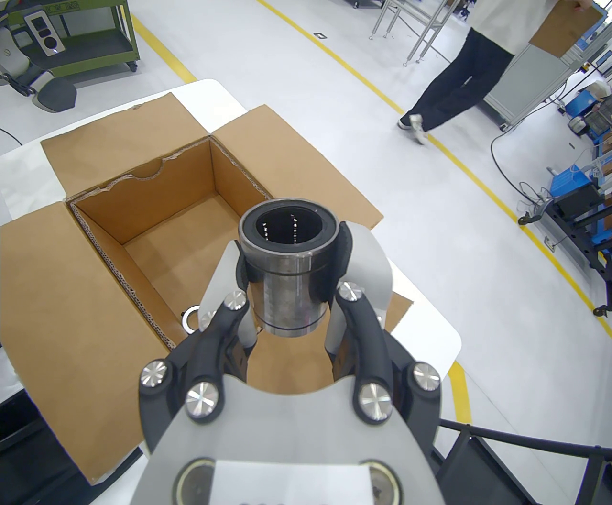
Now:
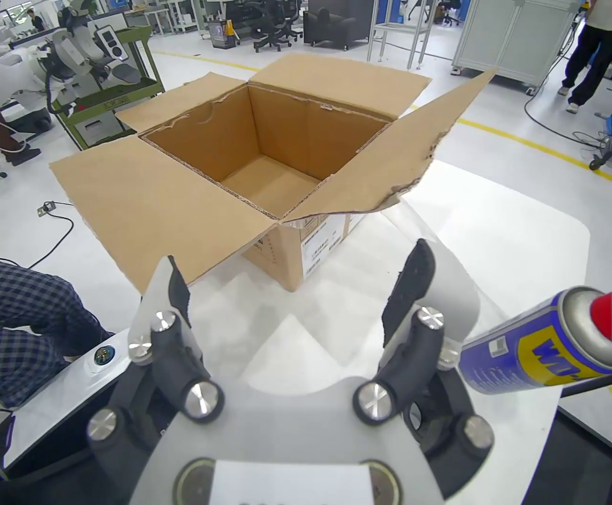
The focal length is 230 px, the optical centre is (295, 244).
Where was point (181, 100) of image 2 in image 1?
[125, 149]
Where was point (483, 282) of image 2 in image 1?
hidden
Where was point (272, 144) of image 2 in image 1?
[227, 194]
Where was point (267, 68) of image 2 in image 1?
[237, 120]
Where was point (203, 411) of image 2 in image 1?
on the gripper
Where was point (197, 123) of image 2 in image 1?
[141, 180]
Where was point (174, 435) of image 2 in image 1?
on the gripper
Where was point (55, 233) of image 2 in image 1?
out of view
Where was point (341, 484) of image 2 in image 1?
on the gripper
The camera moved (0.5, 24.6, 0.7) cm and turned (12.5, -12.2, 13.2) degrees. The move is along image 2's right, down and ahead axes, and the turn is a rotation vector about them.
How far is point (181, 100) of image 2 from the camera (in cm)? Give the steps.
Match in image 1: (125, 149)
Lens distortion: small
Corrected for the turn = (125, 149) rotated by (-12.5, 12.2, -13.2) degrees = (188, 240)
Parallax in y = 240 - 100 = 140 px
Pixels from centre = 240 - 244 = -4 px
Depth = (focal length * move down - pixels from centre * move ahead) / parallax = (230 * 24.6 - (-4) * 0.7) / 140 = (5658 - (-2.8)) / 140 = 5660.8 / 140 = 40.4 cm
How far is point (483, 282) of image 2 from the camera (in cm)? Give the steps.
Match in image 1: hidden, so can't triangulate
Estimated depth: about 32.0 cm
